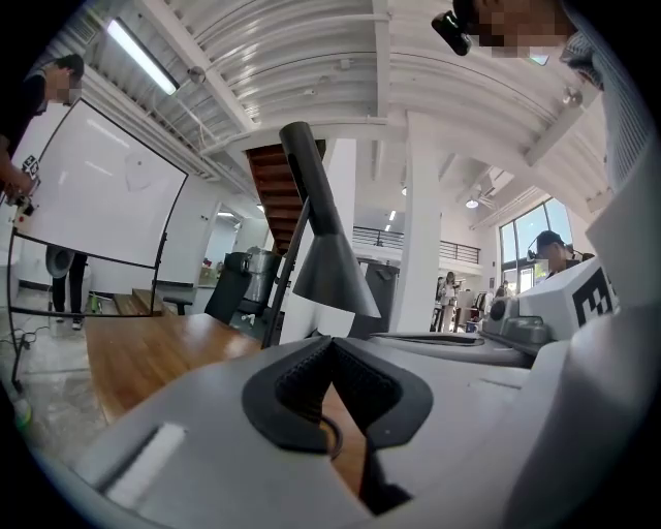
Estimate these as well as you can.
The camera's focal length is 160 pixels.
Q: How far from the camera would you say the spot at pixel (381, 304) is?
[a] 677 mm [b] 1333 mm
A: b
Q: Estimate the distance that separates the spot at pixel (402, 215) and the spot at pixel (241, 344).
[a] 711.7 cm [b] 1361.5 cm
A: a
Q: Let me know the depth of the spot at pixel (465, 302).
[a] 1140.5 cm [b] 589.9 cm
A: b
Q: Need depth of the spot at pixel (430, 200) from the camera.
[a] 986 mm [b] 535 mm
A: a
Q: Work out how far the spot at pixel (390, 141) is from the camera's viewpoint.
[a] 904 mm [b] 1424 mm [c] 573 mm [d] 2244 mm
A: b
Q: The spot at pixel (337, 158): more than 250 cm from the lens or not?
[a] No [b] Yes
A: a
